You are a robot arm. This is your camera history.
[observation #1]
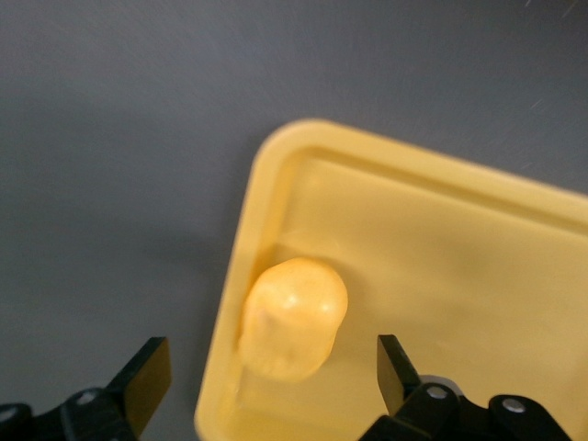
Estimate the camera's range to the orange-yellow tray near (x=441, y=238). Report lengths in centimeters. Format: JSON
{"answer_cm": 24}
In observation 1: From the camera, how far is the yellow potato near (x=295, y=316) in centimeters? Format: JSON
{"answer_cm": 21}
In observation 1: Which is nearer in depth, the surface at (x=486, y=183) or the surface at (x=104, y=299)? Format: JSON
{"answer": "surface at (x=486, y=183)"}
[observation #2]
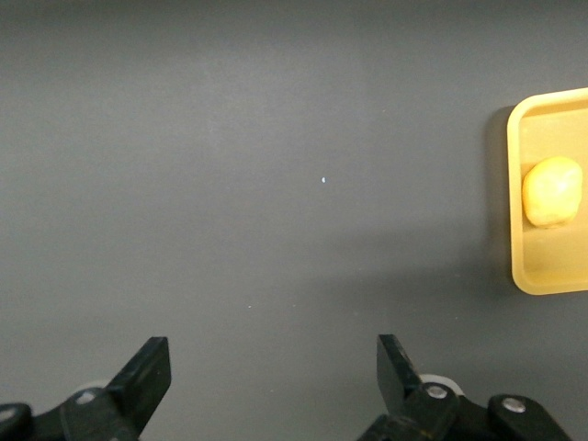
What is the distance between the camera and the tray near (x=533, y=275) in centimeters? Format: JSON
{"answer_cm": 50}
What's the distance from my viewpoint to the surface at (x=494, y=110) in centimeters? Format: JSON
{"answer_cm": 47}
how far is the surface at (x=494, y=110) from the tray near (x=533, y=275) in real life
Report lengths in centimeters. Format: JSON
{"answer_cm": 24}
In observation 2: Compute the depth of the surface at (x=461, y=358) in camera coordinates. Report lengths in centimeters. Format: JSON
{"answer_cm": 53}
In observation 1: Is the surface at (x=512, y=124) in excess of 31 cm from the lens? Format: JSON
{"answer": false}
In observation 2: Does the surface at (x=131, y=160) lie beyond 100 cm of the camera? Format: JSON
{"answer": false}
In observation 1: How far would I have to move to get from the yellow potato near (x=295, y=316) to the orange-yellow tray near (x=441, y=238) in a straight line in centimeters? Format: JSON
{"answer_cm": 11}
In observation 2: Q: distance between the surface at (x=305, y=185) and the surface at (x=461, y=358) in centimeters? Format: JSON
{"answer_cm": 35}
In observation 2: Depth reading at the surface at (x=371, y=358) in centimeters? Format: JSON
{"answer_cm": 54}
